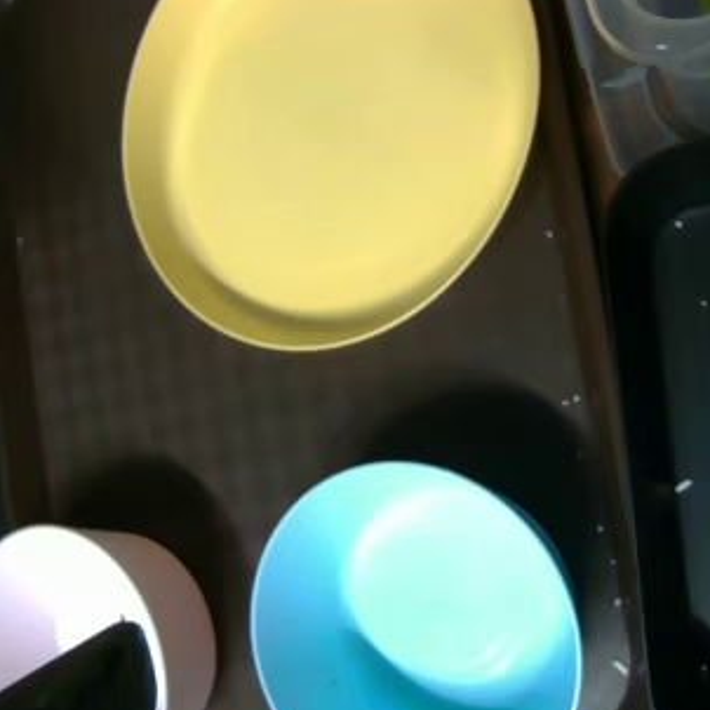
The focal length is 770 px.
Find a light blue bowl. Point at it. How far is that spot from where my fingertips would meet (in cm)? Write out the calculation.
Where the fingertips would meet: at (440, 693), depth ≈ 9.5 cm
Light blue bowl: at (414, 628), depth ≈ 29.5 cm
Ahead = object depth − fingertip depth = 29.5 − 9.5 = 20.0 cm
Right of the fingertips ≈ -1.0 cm
Down from the fingertips ≈ 4.9 cm
Distance = √(ahead² + right² + down²) = √(20.0² + (-1.0)² + 4.9²) = 20.6 cm
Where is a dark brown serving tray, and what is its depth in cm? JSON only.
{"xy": [175, 429], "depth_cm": 34.5}
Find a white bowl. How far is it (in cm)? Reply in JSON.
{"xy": [64, 581], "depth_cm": 34.3}
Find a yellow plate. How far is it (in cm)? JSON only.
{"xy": [332, 109], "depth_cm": 30.9}
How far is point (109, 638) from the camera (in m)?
0.10
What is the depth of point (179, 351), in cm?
34.4
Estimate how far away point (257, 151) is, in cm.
32.3
